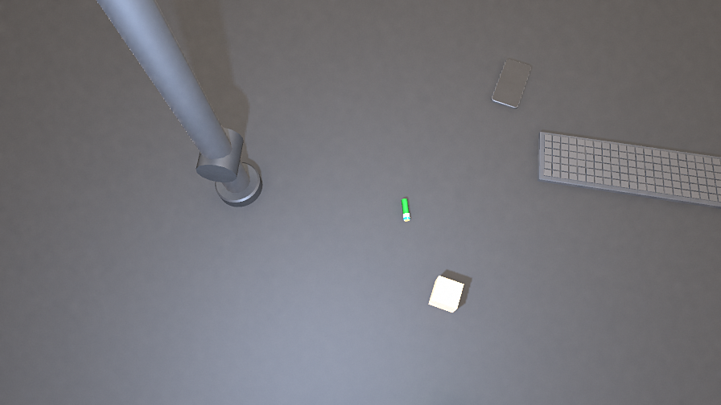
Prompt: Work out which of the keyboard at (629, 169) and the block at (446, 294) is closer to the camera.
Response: The block

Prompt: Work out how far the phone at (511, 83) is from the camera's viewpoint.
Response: 110.3 cm

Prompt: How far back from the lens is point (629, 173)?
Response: 98.9 cm

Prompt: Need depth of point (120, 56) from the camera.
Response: 117.0 cm

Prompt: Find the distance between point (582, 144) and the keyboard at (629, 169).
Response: 11.5 cm

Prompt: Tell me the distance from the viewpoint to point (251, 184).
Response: 97.4 cm

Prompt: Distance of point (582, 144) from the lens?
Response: 102.1 cm

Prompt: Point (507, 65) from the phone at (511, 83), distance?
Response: 6.0 cm

